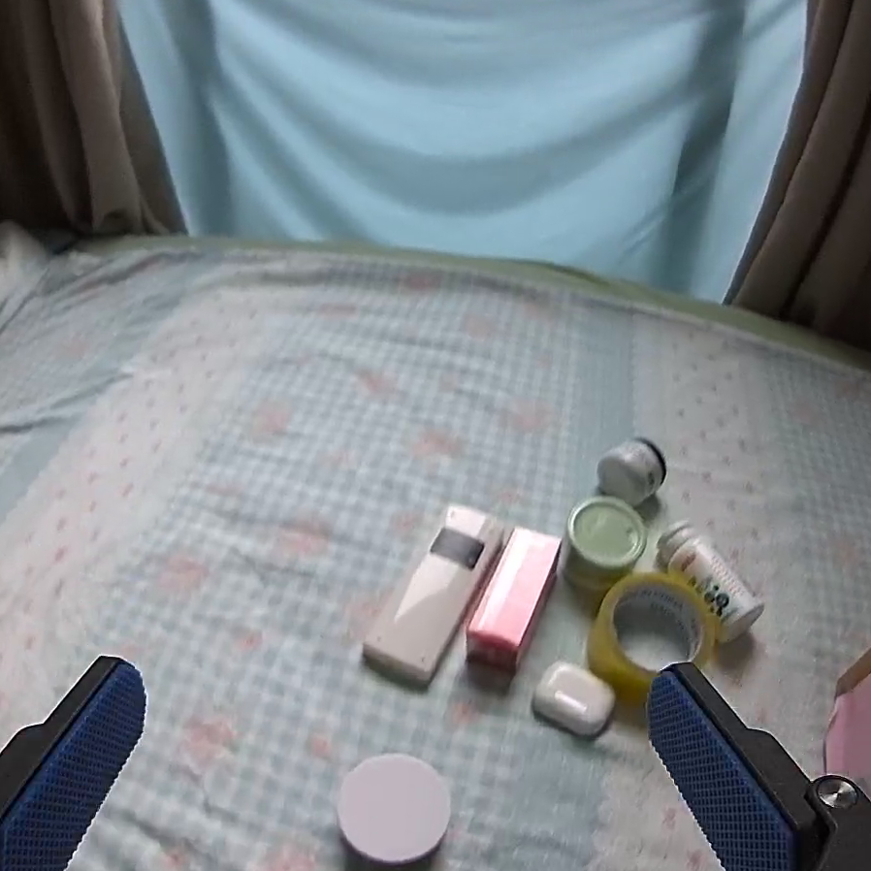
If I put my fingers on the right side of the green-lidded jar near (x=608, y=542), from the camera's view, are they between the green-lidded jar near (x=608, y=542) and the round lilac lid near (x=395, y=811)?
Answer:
No
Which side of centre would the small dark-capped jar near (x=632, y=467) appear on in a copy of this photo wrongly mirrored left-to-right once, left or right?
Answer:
Left
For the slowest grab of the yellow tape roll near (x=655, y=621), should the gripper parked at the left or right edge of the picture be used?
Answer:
Left
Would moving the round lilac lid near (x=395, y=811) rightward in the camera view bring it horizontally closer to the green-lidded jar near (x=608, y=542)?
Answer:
Yes
